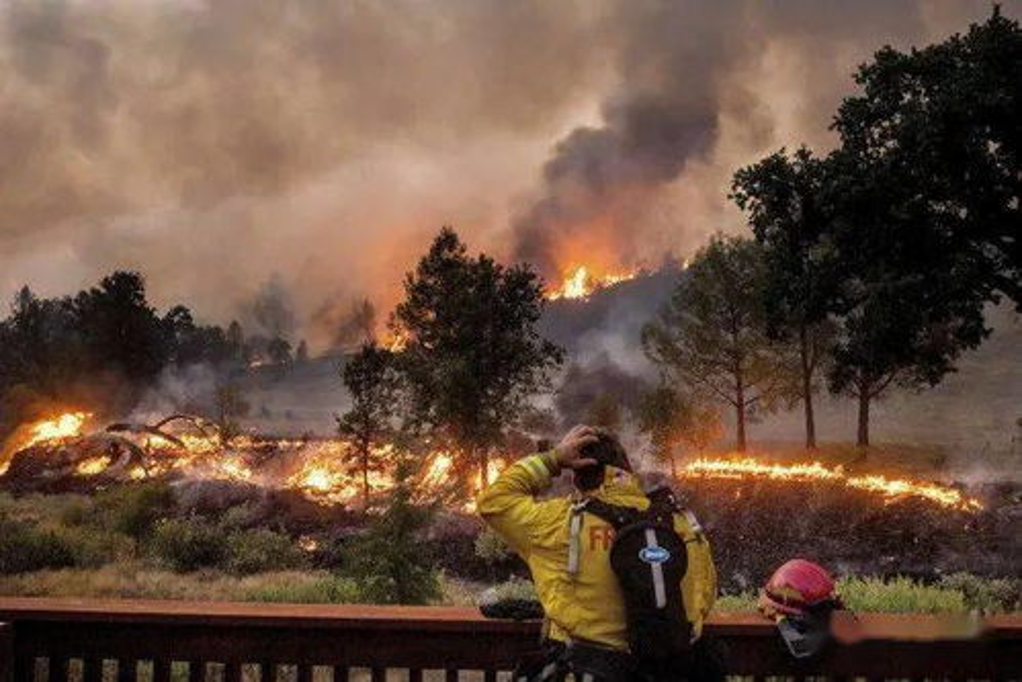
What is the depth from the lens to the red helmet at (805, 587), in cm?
425.8
